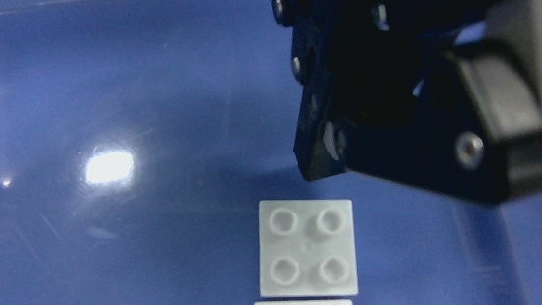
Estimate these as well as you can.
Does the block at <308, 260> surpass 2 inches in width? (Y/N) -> N.
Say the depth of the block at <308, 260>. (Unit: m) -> Roughly 0.154 meters.
